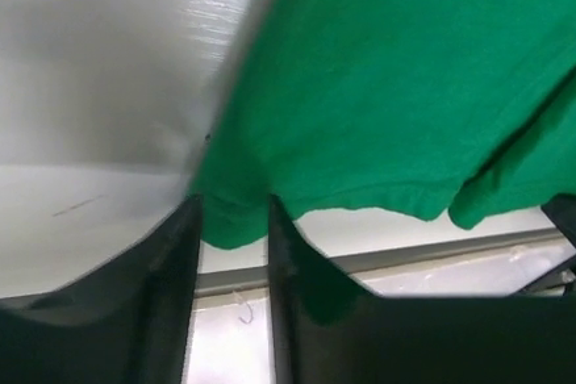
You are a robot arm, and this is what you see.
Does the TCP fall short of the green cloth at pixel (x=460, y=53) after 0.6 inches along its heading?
yes

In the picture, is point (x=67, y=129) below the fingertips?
no

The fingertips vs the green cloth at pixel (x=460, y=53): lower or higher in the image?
lower

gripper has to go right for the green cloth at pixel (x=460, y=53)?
yes

